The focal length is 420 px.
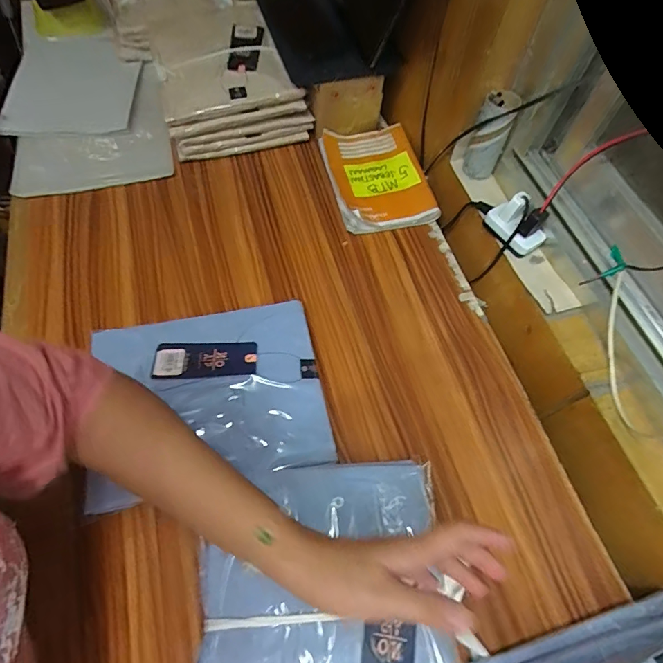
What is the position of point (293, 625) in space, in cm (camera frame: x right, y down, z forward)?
(-3.1, 23.6, 33.6)

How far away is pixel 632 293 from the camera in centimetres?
44.3

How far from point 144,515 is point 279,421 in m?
0.163

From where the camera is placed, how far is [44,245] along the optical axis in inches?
26.95

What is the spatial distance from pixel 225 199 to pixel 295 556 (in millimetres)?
577

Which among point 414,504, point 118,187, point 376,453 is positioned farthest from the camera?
point 118,187

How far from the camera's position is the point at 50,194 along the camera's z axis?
63.2 centimetres

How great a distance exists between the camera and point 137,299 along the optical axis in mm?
703

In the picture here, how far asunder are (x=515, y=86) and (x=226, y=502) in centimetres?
55.2

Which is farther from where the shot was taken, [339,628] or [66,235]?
[66,235]

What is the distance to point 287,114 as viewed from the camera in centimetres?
66.4

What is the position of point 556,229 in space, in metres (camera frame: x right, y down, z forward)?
(0.278, -0.126, 0.517)

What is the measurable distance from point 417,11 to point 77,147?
1.807 feet

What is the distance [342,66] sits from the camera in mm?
675

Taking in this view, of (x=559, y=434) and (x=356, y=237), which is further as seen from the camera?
(x=356, y=237)

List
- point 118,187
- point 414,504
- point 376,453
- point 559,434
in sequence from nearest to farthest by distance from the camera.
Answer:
point 414,504 < point 376,453 < point 559,434 < point 118,187

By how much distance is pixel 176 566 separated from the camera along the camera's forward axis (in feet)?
1.375

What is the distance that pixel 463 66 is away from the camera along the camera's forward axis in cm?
53.5

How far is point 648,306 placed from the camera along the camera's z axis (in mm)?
437

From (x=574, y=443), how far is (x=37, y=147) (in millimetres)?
888

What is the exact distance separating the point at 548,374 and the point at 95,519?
20.58 inches

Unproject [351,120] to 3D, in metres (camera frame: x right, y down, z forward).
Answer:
(0.033, -0.348, 0.690)
